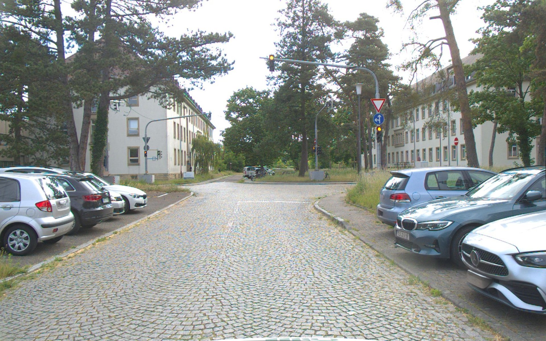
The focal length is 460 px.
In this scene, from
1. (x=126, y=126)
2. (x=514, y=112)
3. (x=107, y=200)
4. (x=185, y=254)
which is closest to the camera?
(x=185, y=254)

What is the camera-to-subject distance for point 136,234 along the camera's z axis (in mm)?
11894

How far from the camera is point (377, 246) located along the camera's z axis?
30.2 ft

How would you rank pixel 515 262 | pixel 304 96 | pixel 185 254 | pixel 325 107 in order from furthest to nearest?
1. pixel 304 96
2. pixel 325 107
3. pixel 185 254
4. pixel 515 262

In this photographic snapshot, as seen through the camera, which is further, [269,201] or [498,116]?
[498,116]

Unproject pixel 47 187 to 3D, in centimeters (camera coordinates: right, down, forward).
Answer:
(-490, 41, 976)

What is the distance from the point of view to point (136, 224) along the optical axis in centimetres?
1426

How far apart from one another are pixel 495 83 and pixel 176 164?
41741 mm

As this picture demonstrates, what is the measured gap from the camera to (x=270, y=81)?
54.1 metres

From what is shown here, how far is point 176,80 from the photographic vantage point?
1108 inches

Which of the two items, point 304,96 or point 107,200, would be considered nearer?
point 107,200

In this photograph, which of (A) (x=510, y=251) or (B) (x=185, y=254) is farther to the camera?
(B) (x=185, y=254)

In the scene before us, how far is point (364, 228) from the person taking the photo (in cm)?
1180

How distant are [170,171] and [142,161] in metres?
3.66

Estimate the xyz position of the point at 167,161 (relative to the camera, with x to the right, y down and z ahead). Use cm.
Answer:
(-1376, -77, 5721)

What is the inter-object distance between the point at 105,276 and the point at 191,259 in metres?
1.55

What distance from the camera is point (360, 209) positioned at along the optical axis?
616 inches

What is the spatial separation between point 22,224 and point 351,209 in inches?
406

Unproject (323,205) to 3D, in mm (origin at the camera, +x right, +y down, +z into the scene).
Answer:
(1790, 1417, 17895)

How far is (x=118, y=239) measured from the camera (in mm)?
11331

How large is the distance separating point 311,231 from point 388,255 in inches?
126

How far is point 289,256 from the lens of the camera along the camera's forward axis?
812 centimetres

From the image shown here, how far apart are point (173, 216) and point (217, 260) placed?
8.72 m
